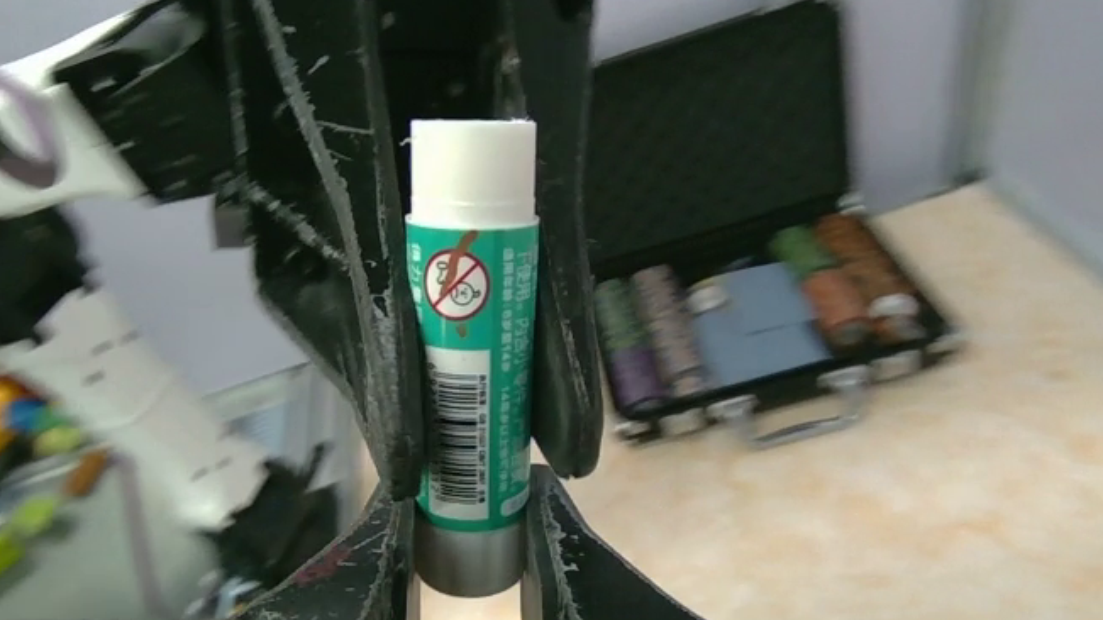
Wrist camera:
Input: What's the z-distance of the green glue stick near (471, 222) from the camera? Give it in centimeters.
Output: The depth is 9.8 centimeters.
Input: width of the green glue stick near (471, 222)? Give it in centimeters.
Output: Best guess: 1.5 centimeters.
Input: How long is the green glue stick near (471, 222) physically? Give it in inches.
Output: around 2.8 inches
